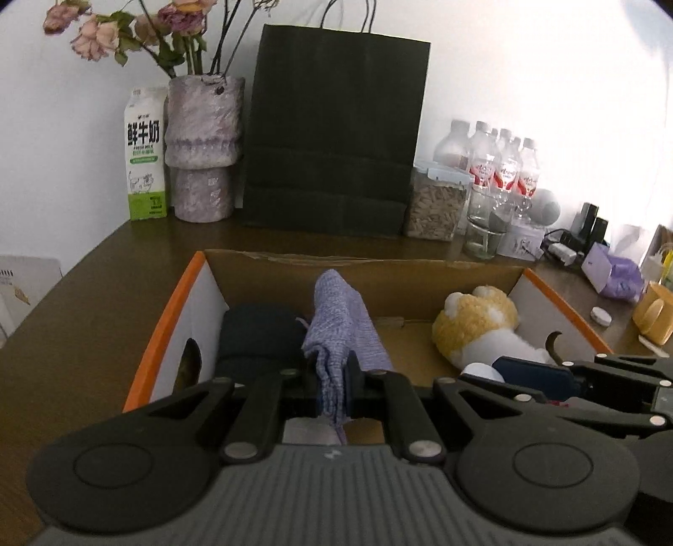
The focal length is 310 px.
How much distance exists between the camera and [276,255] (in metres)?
0.26

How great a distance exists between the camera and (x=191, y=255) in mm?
387

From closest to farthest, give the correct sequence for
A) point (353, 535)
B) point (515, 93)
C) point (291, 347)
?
point (353, 535) → point (291, 347) → point (515, 93)

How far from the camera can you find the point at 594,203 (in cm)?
60.1

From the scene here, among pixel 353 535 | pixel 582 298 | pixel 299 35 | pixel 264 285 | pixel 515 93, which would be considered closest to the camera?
pixel 353 535

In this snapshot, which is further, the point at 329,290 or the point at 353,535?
the point at 329,290

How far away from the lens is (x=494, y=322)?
231 mm

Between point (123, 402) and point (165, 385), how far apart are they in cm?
8.8

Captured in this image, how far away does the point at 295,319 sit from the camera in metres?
0.25

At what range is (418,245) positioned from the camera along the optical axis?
1.627 ft

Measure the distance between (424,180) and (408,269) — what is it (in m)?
0.25

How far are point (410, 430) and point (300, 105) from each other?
44.5 cm

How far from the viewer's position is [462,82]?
47.3 cm

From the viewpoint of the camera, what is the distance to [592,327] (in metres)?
0.34

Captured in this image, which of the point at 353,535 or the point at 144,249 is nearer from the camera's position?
the point at 353,535

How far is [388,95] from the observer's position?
0.39 m

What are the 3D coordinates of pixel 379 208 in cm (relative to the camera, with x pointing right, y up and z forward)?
(7.0, 11.3, 47.8)

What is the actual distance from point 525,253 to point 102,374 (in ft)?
2.11

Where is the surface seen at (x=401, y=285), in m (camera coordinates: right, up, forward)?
(0.062, -0.005, 0.287)

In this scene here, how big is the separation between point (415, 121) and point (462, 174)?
0.392 feet

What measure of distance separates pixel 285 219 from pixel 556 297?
1.271 feet

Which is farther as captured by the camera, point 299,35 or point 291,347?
point 299,35

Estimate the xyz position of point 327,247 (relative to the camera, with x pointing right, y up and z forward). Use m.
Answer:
(-0.010, 0.049, 0.455)
